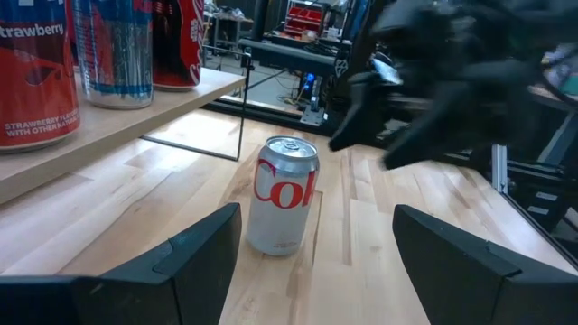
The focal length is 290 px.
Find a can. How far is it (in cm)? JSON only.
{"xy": [282, 195], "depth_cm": 28.7}
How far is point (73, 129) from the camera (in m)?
0.17
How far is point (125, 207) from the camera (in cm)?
35.8
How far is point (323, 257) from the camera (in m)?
0.34
